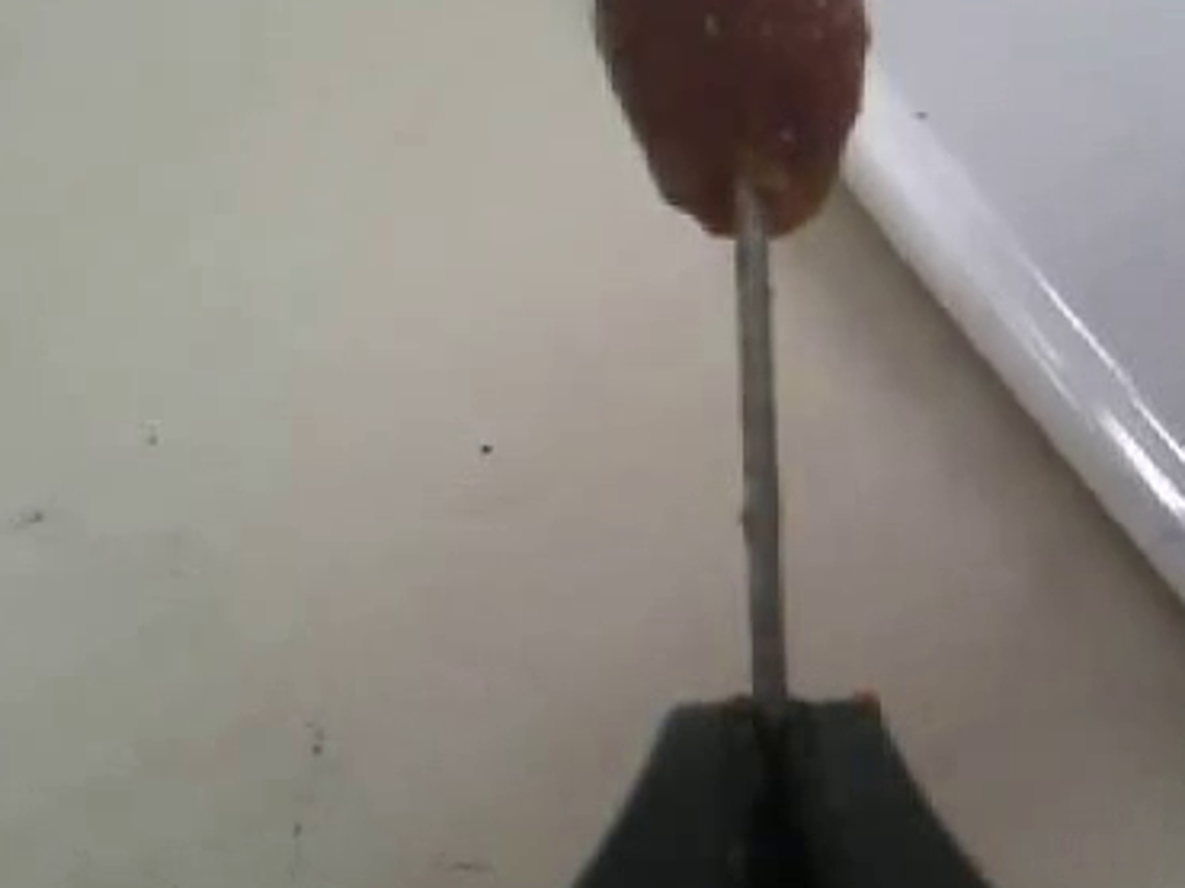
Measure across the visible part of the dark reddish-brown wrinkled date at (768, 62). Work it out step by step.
Real size ~ 1.8 cm
Endpoints: (623, 106), (866, 34)
Size in pixels = sqrt((866 - 623)**2 + (106 - 34)**2) = 253 px
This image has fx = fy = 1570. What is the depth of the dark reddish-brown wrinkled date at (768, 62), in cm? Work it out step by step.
Depth = focal length * real size / size in pixels = 1570 * 1.8 / 253 = 11.2 cm
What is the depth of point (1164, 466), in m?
0.25
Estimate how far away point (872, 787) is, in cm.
9.9
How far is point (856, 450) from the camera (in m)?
0.26
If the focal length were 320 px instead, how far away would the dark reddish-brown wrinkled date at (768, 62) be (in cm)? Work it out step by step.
Depth = focal length * real size / size in pixels = 320 * 1.8 / 253 = 2.3 cm
